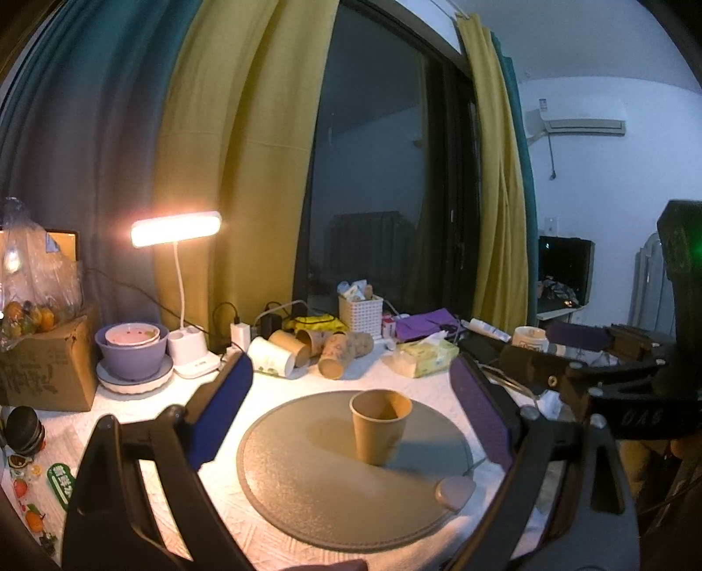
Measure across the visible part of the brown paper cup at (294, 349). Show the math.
Physical size ≈ 10.0 cm
Edges: (275, 331), (308, 362)
Size in the image = √((308 - 275)² + (362 - 331)²) = 45 px
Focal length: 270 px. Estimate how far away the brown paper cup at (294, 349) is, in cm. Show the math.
Depth = focal length × physical size / size in the image = 270 × 10.0 / 45 = 60.0 cm
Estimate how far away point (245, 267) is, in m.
0.57
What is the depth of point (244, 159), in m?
0.51
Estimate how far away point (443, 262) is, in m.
1.24
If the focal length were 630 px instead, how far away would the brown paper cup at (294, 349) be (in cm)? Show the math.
Depth = focal length × physical size / size in the image = 630 × 10.0 / 45 = 140.0 cm
